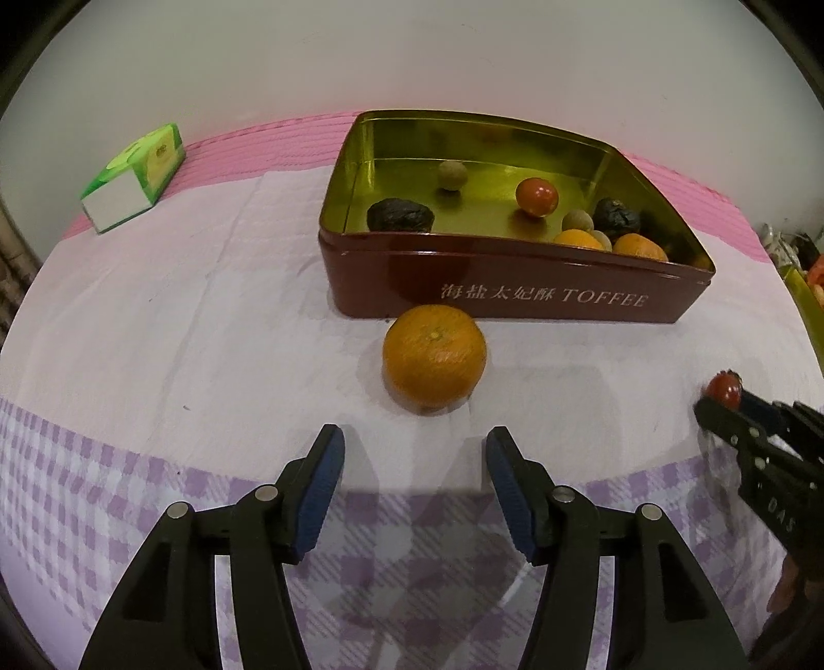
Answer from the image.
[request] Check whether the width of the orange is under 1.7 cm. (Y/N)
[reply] N
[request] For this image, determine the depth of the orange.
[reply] 11.1 cm
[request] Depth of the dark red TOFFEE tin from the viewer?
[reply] 14.6 cm
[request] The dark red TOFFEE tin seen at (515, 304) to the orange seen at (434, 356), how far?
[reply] 6.0 cm
